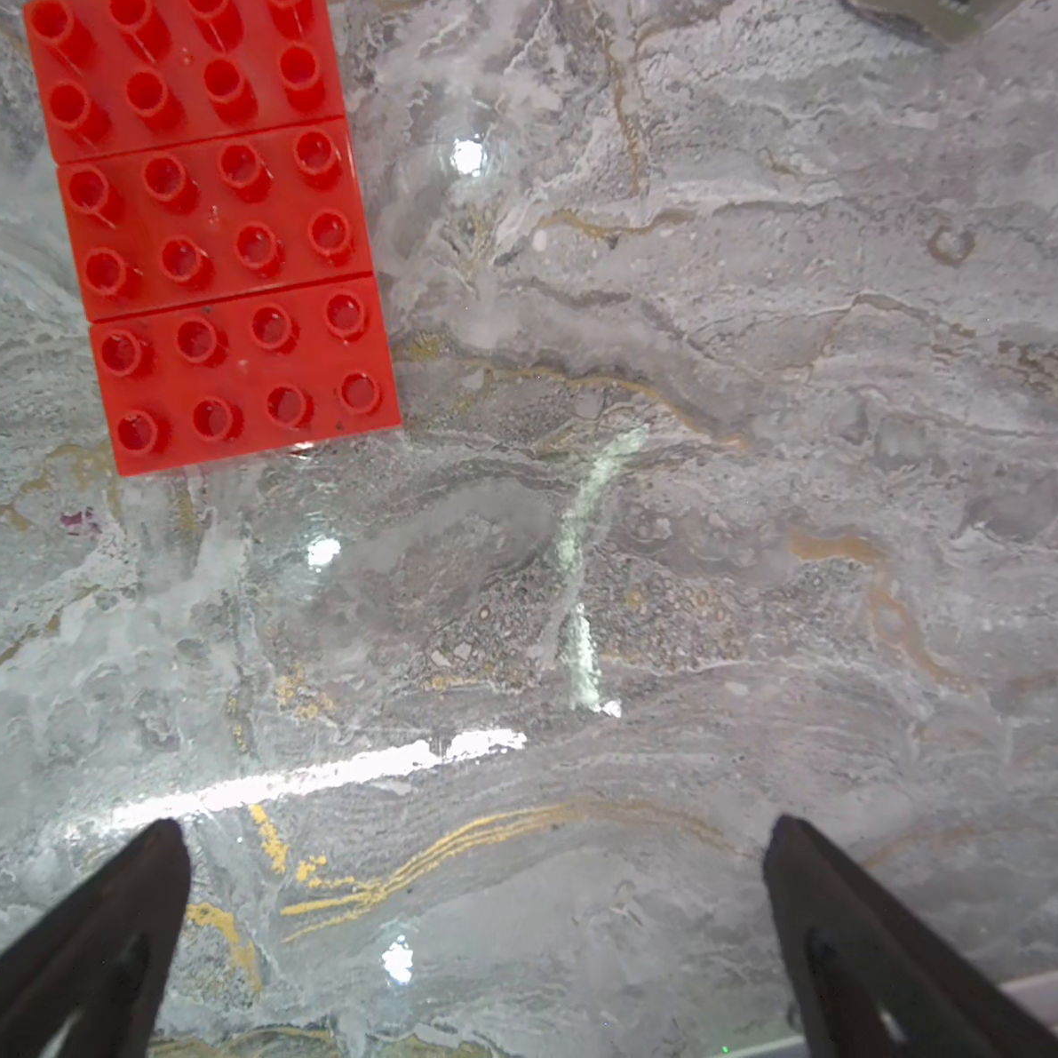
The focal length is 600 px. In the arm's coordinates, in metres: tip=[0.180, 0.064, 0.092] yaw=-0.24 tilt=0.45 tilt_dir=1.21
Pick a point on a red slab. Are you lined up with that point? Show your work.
Red slab: pixel (266, 371)
Where the gripper would land: (458, 691)
Error right in the picture ≈ -0.045 m
Error up in the picture ≈ 0.080 m
Picture right, in the arm's axes = (cos(yaw), sin(yaw)) = (cos(-0.24), sin(-0.24)) = (0.971, -0.238)
Picture up, in the arm's axes = (-sin(yaw), cos(yaw)) = (0.238, 0.971)
Move = error right × picture right + error up × picture up = -0.045 × (0.971, -0.238) + 0.080 × (0.238, 0.971) = (-0.025, 0.088) m
Target = tip + move = (0.180, 0.064) + (-0.025, 0.088) = (0.155, 0.152) m
Length of the move = √((-0.025)² + 0.088²) = 0.091 m
Lined up (within 0.02 m)? 0.091 ≥ 0.02, so no
